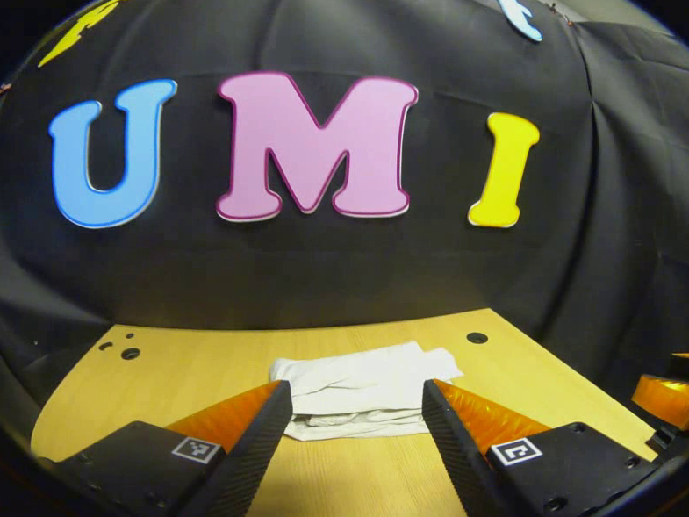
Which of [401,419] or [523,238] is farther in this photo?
[523,238]

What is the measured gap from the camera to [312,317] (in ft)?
2.007

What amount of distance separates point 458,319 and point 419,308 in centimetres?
13.3

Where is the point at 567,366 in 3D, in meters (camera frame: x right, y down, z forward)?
(0.529, 0.296, 0.467)

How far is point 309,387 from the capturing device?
439 millimetres

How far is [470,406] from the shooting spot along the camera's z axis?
0.103m

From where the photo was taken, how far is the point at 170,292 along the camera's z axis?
0.534 meters

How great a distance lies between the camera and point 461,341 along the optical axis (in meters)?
0.594

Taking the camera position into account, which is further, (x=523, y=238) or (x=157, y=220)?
(x=523, y=238)

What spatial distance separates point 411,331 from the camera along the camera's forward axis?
636 millimetres

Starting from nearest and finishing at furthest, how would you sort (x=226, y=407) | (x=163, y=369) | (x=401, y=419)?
(x=226, y=407) → (x=401, y=419) → (x=163, y=369)

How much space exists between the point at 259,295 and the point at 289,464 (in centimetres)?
38.0

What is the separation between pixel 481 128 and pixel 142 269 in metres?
0.789

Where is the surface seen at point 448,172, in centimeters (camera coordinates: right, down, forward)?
(20.4, -19.5, 50.7)

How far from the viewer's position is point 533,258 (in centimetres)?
64.2

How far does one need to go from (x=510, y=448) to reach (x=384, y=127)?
0.511m

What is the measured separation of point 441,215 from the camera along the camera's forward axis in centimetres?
54.5

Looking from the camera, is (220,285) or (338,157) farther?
(220,285)

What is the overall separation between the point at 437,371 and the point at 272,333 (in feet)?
1.265

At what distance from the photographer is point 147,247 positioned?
1.505ft

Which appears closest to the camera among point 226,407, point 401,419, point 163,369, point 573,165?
point 226,407

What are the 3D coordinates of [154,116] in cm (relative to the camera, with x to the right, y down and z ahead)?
(-33.8, -28.1, 34.9)

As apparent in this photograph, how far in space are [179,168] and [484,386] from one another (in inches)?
28.76
